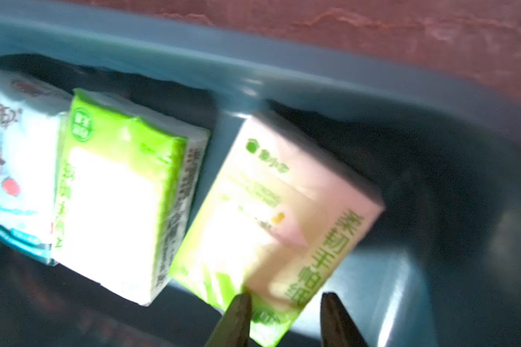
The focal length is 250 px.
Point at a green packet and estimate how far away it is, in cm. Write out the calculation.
Location: (289, 209)
Edges: (211, 186), (330, 275)
Apparent size = sqrt((330 - 211)**2 + (275 - 186)**2) = 149 px
Actual size ~ 5.1 cm
Distance = focal length * actual size / apparent size = 250 * 5.1 / 149 = 8.6 cm
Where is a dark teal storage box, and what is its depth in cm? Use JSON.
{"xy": [486, 286], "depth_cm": 7.1}
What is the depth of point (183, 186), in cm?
10.4
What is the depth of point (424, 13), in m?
0.09
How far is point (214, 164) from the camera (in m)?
0.12
